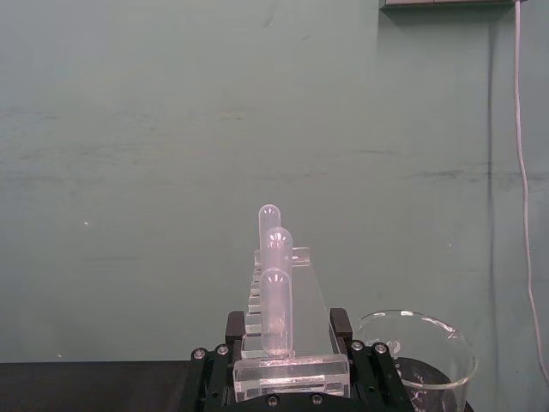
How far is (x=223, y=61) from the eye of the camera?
2.127 feet

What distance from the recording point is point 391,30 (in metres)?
0.63

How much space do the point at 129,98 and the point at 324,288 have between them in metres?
0.60

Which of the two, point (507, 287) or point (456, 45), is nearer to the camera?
point (456, 45)

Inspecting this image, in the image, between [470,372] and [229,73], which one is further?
[229,73]

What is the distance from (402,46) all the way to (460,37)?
11.1cm

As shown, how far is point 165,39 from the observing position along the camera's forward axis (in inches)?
25.18

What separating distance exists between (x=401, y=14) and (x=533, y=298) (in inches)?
28.01

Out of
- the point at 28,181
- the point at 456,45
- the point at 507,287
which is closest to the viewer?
the point at 456,45

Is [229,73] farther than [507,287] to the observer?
No

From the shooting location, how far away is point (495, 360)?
875mm

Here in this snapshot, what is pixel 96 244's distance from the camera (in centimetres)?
76.7

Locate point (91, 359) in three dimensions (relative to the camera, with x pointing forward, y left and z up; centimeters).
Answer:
(86.1, 46.8, -39.1)

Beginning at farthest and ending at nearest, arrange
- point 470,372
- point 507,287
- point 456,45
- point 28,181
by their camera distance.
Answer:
point 507,287 > point 28,181 > point 456,45 > point 470,372

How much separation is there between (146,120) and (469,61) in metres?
0.65

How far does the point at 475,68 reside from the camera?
0.65 meters

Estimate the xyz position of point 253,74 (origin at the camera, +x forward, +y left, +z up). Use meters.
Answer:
(0.654, 0.038, 0.258)

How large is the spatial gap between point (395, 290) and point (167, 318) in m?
0.56

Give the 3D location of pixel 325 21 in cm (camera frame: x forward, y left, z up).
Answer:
(62.9, -9.8, 34.7)

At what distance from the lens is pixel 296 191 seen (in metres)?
0.73

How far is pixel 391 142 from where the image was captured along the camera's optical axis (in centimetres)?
68.8

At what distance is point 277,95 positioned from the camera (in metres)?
0.67

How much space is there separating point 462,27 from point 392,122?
212 mm
